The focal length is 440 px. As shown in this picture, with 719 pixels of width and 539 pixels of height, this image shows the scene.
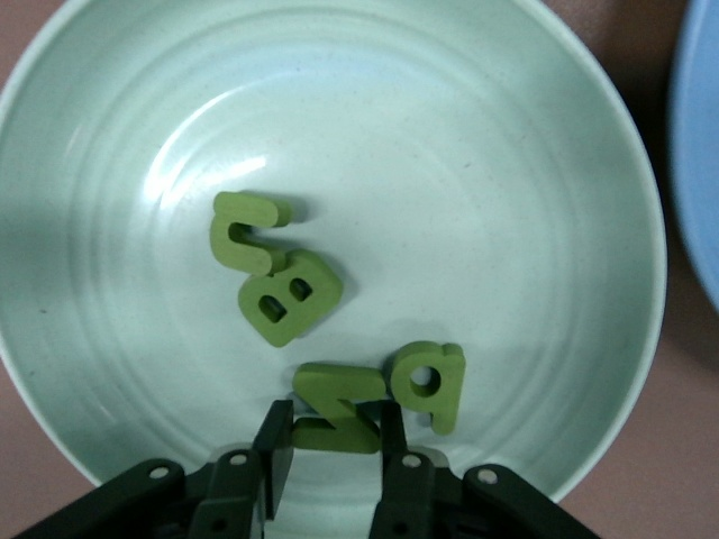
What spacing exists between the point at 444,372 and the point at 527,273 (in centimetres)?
4.0

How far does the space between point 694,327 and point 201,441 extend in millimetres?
177

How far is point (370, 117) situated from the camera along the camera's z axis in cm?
12.7

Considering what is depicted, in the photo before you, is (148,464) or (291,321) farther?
(291,321)

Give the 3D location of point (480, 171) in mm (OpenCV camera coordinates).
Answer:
(34, -30, 128)

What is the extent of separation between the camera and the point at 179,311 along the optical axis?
151mm

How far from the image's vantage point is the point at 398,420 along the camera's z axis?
144mm

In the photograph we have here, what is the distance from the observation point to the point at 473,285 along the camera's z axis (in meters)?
0.14

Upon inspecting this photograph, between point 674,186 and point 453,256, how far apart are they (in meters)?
0.06

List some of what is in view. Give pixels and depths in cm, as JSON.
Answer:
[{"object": "green Z-shaped letter", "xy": [338, 408], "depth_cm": 14.8}]

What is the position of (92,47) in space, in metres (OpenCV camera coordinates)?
(-0.072, -0.060, 0.114)

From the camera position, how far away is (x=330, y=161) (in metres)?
0.13

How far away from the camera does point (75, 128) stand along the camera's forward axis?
0.13 metres

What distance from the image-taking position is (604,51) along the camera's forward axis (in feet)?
0.40

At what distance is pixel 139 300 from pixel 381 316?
8.4 cm

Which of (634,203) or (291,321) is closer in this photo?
(634,203)

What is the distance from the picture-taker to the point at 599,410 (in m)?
0.13

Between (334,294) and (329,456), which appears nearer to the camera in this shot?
(334,294)
